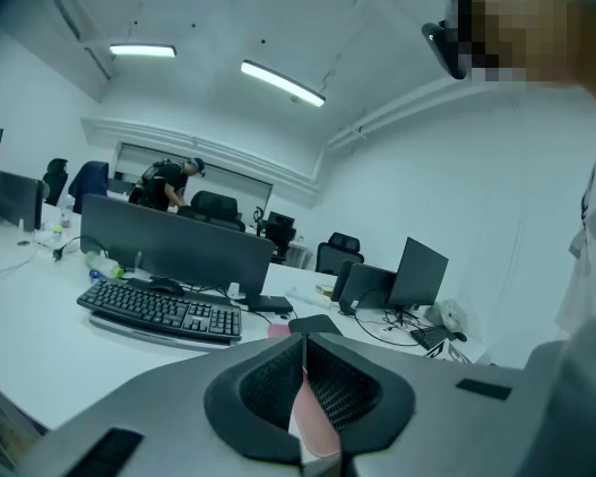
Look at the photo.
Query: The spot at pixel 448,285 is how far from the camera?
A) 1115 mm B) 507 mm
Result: A
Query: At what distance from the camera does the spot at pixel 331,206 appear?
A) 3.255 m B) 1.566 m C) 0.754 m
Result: A
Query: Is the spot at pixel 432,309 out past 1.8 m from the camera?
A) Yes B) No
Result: B
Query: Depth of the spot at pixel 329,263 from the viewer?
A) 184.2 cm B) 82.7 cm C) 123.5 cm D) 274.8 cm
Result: A
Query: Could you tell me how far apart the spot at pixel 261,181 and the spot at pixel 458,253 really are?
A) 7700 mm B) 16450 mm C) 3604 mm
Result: C
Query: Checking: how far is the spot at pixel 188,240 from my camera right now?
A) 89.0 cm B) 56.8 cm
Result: B
